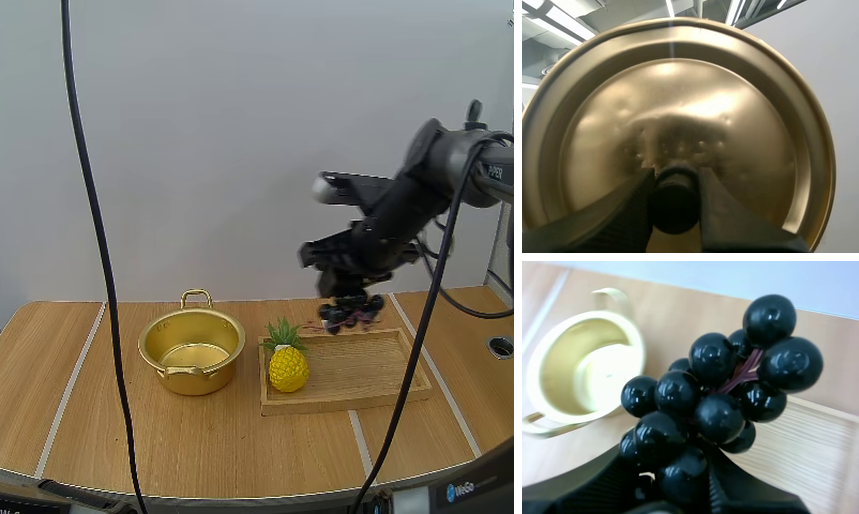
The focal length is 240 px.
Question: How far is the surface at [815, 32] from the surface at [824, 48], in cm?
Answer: 4.5 cm

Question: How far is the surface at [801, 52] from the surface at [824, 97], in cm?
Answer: 12.0 cm

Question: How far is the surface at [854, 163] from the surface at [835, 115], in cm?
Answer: 11.0 cm

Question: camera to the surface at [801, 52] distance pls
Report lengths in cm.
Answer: 55.4 cm

